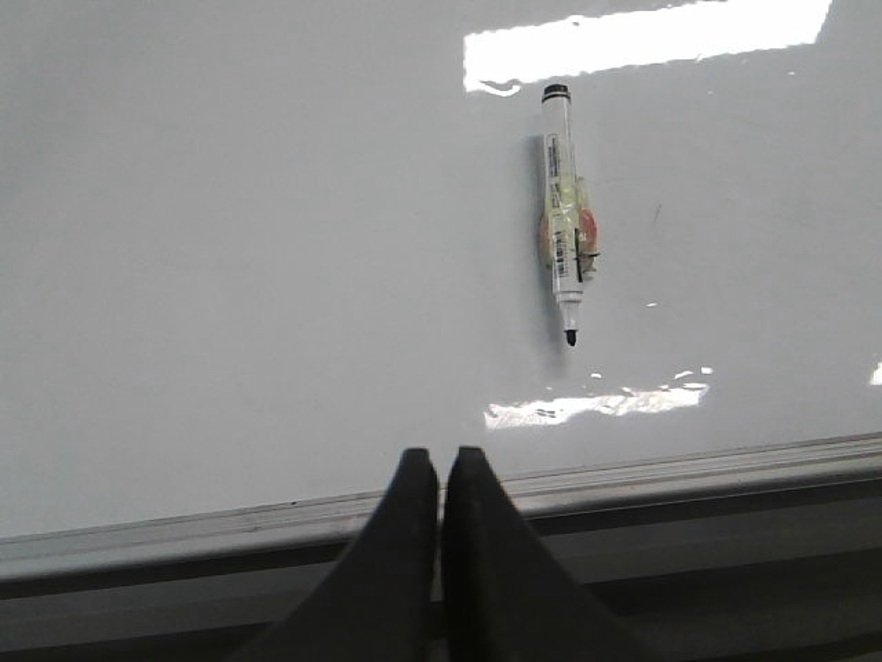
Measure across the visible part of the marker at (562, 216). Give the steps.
True size ≈ 13.5 cm
Edges: (556, 84), (568, 343)
Size in the image = √((568 − 556)² + (343 − 84)²) = 259 px
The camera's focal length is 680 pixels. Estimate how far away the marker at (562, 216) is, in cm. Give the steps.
Depth = focal length × true size / size in the image = 680 × 13.5 / 259 = 35.4 cm
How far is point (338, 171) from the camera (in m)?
0.376
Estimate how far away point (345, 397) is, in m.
0.342
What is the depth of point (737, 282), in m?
0.357
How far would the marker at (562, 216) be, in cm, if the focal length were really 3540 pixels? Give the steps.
Depth = focal length × true size / size in the image = 3540 × 13.5 / 259 = 184.5 cm
